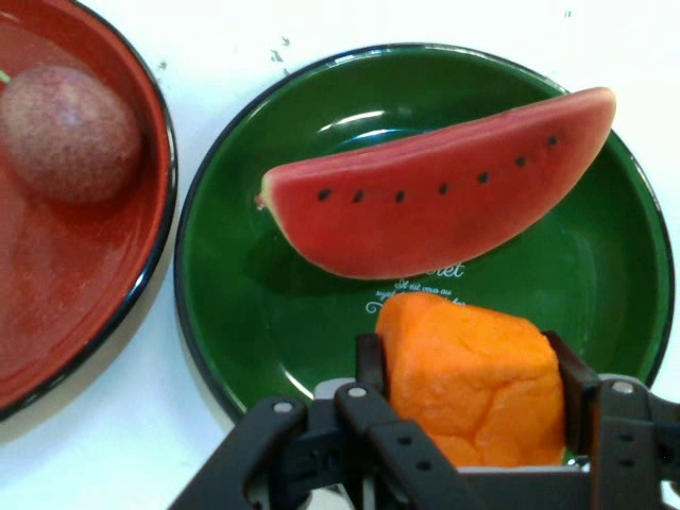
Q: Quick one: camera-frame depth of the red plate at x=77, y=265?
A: around 32.0cm
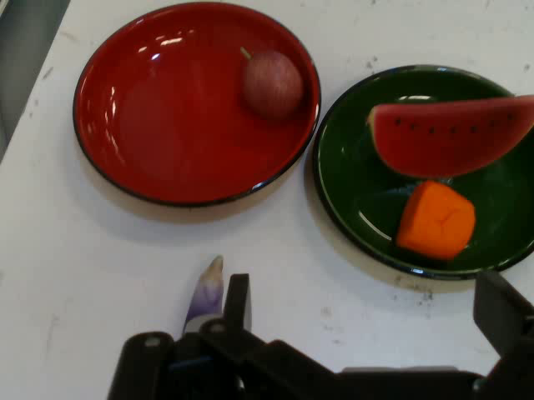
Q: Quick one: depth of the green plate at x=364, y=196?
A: around 48.8cm
